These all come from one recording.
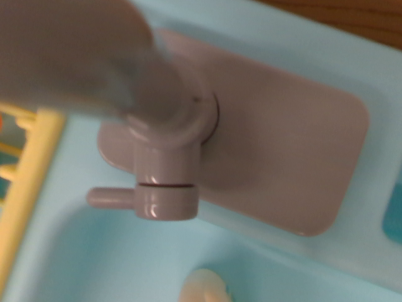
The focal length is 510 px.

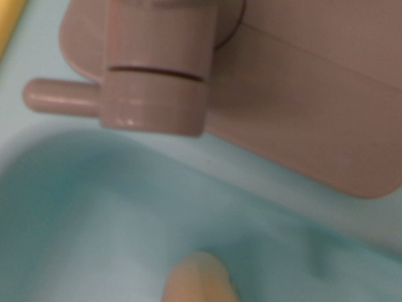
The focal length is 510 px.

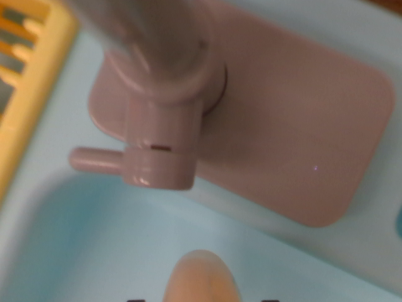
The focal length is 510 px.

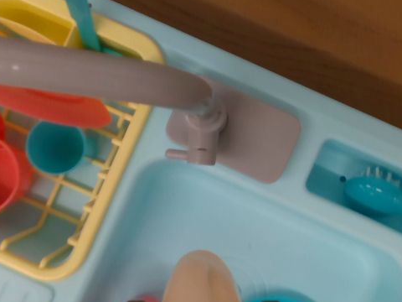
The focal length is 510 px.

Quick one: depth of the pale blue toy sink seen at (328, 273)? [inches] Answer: about 16.0 inches
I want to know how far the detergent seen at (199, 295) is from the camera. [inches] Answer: about 5.9 inches
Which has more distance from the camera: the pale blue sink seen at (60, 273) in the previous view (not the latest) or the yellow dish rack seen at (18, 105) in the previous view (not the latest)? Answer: the pale blue sink
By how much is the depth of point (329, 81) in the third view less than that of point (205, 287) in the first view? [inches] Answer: 3.0 inches
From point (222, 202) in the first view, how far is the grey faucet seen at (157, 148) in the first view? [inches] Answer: about 1.8 inches
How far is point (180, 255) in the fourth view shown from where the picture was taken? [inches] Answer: about 16.3 inches
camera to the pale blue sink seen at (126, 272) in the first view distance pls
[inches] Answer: about 9.7 inches
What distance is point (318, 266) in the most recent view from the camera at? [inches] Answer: about 16.1 inches
